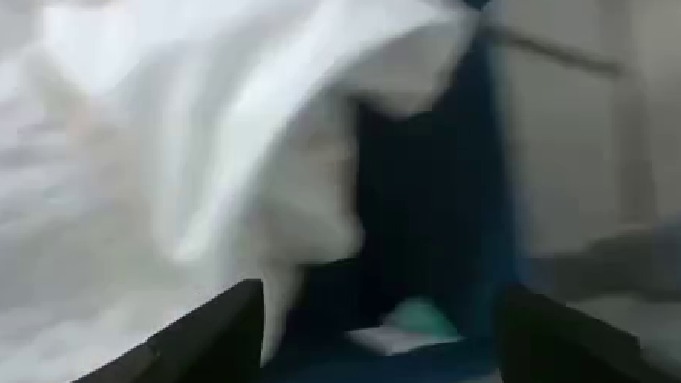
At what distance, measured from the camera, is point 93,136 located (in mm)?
163

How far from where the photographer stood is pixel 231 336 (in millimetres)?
79

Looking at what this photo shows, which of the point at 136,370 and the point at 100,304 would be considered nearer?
the point at 136,370

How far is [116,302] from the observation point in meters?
0.178

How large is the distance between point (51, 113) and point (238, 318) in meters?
0.120

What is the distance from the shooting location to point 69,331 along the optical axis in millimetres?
173

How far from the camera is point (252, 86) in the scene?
0.537ft

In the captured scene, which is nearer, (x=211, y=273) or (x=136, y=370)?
(x=136, y=370)

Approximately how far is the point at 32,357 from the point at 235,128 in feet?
0.358

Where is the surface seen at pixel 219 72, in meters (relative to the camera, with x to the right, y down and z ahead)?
(-0.039, -0.038, 0.160)

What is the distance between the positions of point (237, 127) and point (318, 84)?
30 millimetres

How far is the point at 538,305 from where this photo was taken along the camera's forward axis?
3.43 inches

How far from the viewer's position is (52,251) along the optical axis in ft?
0.547

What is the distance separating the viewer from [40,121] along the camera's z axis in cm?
16.0

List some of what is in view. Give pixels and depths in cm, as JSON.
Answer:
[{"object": "white garments", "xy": [107, 170], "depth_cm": 16.7}]

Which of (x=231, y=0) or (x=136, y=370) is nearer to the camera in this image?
(x=136, y=370)

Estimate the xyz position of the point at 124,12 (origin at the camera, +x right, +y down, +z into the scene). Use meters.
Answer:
(-0.071, -0.059, 0.165)

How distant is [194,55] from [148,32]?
0.056ft
